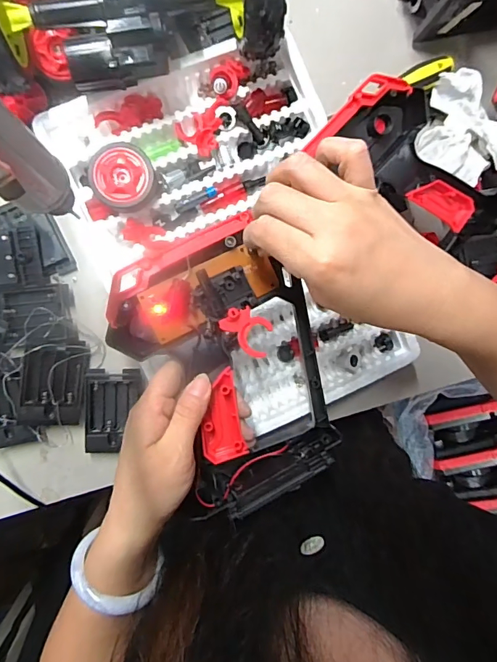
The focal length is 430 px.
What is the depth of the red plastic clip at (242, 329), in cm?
30.8
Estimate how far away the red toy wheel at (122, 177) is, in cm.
38.9
